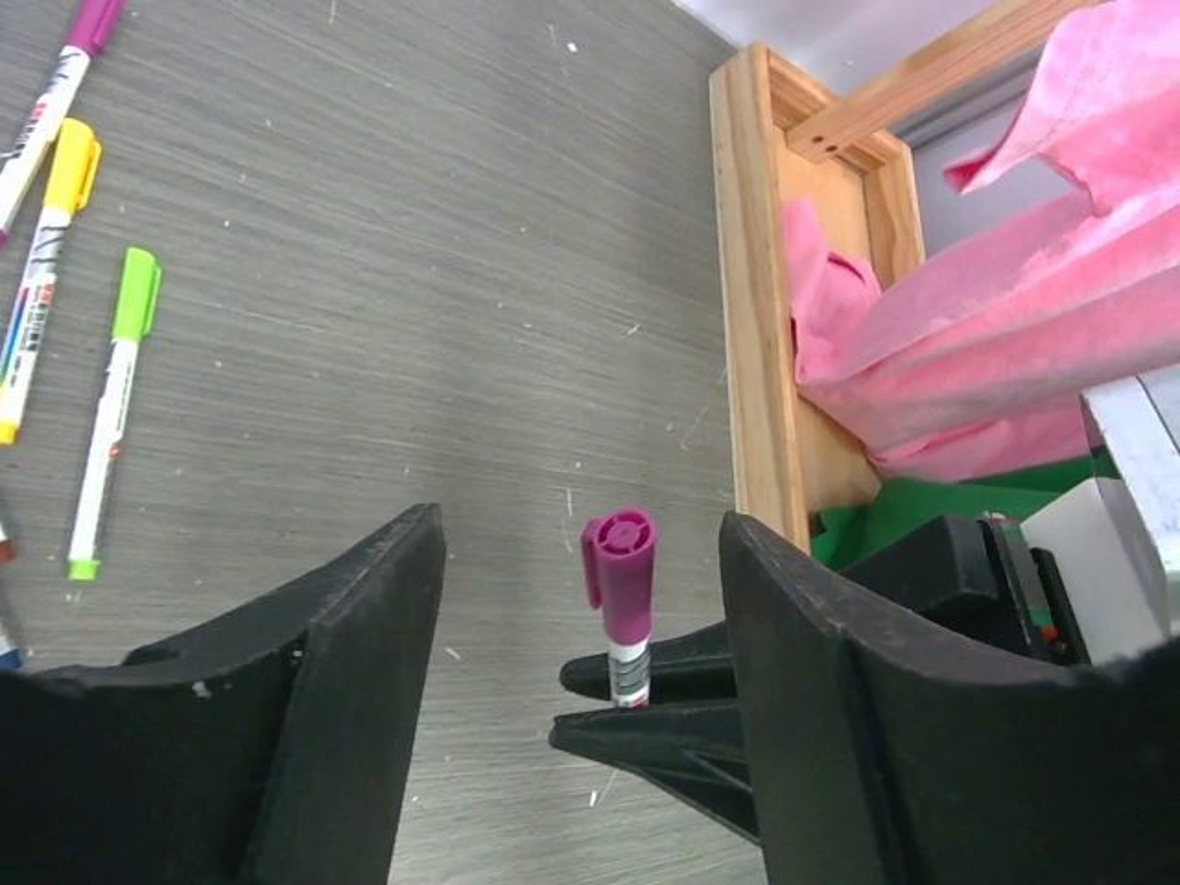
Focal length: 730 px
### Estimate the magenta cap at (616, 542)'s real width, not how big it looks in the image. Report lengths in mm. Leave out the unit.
15

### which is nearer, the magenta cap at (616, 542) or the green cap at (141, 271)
magenta cap

